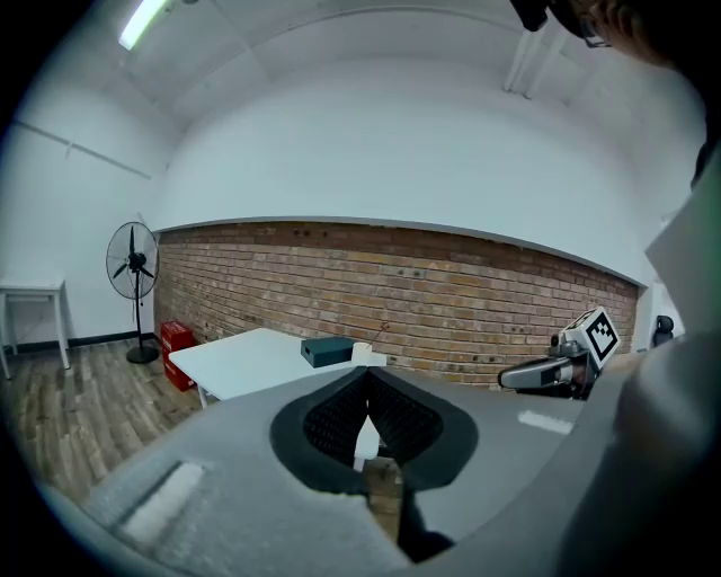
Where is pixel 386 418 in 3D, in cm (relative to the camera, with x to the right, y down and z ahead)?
(1.3, 7.1, 7.7)

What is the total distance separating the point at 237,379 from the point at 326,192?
903 millimetres

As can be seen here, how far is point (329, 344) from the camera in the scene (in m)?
0.757

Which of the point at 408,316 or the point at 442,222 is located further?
the point at 408,316

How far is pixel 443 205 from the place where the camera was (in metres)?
0.708

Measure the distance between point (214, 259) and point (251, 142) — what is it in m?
0.969

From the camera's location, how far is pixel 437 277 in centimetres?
84.1

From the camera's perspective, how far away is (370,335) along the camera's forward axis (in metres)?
0.892

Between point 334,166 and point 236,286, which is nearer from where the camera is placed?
point 334,166

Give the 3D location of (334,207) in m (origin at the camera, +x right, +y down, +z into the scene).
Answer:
(-0.142, -0.390, 0.794)

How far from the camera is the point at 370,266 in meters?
0.901

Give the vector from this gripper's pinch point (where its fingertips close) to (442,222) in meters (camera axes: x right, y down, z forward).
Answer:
(0.355, -0.345, 0.599)

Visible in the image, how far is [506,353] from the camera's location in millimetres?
762

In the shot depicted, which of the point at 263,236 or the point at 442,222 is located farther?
the point at 263,236

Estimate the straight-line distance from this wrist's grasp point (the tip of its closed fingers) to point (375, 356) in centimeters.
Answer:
80.8

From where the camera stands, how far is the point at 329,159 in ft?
2.636

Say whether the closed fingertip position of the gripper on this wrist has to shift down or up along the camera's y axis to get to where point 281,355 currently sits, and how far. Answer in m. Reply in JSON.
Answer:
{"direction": "down", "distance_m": 0.262}

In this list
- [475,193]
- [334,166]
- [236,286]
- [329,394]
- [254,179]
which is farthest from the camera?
[236,286]

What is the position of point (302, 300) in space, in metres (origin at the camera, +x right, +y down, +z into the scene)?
(-0.353, 0.082, 0.963)

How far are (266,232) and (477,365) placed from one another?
1527 millimetres

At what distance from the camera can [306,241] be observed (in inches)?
38.12

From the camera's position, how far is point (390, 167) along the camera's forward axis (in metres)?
0.748

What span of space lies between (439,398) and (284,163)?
48.68 inches

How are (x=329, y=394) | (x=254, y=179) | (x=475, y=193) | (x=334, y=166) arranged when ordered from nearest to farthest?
1. (x=329, y=394)
2. (x=475, y=193)
3. (x=334, y=166)
4. (x=254, y=179)

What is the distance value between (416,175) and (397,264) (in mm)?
462

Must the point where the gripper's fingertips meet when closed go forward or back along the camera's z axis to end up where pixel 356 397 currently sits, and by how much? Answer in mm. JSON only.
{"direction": "back", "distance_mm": 26}

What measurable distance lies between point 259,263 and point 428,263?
41.10 inches
